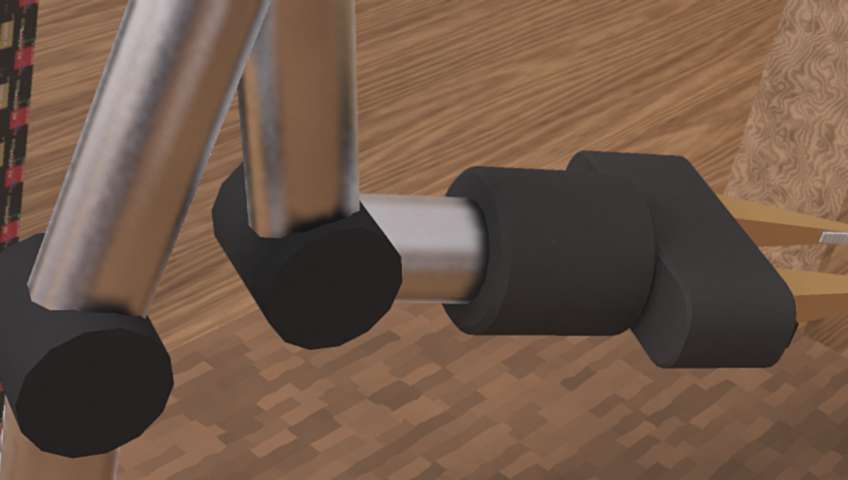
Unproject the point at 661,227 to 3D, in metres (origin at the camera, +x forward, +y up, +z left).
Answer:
(0.740, 0.005, -0.099)

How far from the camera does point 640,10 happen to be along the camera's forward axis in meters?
3.471

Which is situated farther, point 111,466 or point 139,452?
point 139,452

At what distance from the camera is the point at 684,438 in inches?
37.15

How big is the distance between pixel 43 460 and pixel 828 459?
478 mm

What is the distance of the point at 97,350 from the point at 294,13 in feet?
0.435

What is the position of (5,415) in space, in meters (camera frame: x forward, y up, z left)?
(0.641, -0.064, 0.152)

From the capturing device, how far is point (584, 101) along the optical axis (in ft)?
10.111

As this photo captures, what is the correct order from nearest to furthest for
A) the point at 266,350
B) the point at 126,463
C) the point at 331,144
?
the point at 331,144 < the point at 126,463 < the point at 266,350

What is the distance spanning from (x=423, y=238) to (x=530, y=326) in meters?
0.061

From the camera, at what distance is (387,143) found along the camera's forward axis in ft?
9.243

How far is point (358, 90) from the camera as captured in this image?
2.953 m

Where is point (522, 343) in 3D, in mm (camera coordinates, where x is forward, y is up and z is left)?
(990, -58, -55)

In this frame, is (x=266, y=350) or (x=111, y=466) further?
(x=266, y=350)

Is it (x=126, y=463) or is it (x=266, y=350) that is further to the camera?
(x=266, y=350)

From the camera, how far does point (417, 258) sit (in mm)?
691

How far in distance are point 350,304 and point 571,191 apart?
4.14 inches

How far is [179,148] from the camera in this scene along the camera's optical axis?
0.581m

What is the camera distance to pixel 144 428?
630mm

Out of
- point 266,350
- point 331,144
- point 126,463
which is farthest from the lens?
point 266,350

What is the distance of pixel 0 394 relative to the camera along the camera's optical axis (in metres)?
2.017

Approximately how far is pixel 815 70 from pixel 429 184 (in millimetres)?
705

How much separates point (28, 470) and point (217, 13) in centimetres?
19.2
